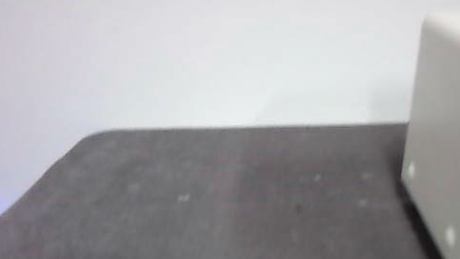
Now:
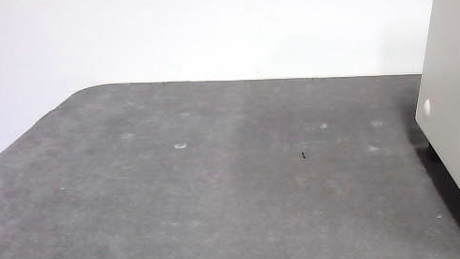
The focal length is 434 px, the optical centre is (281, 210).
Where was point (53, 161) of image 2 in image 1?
[64, 213]
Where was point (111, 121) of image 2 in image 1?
[118, 170]
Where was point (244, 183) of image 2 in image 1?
[244, 238]
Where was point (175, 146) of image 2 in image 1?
[179, 198]
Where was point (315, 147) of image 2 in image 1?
[310, 200]
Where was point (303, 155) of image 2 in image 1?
[298, 209]
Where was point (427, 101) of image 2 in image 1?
[412, 165]
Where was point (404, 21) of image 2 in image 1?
[393, 76]
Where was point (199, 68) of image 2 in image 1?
[201, 117]
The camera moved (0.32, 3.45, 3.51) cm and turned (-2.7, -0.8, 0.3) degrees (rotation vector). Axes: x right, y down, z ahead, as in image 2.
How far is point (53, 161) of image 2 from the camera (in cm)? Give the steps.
In image 1: (64, 213)
Lens distortion: small
Without the rotation = (64, 213) rotated by (2.7, 0.8, -0.3) degrees = (71, 194)
Parallax in y = 194 - 161 = 33 px
Pixels from centre = 194 - 210 = -16 px
Depth = (focal length * move down - pixels from centre * move ahead) / parallax = (434 * 3.45 - (-16) * 3.51) / 33 = (1497.3 - (-56.16)) / 33 = 1553.46 / 33 = 47.1 cm
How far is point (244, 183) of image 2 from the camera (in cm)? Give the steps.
In image 1: (244, 238)
Lens distortion: small
Without the rotation = (244, 238) rotated by (2.7, 0.8, -0.3) degrees = (250, 218)
Parallax in y = 218 - 183 = 35 px
Pixels from centre = 218 - 210 = 8 px
Depth = (focal length * move down - pixels from centre * move ahead) / parallax = (434 * 3.45 - 8 * 3.51) / 35 = (1497.3 - 28.08) / 35 = 1469.22 / 35 = 42.0 cm
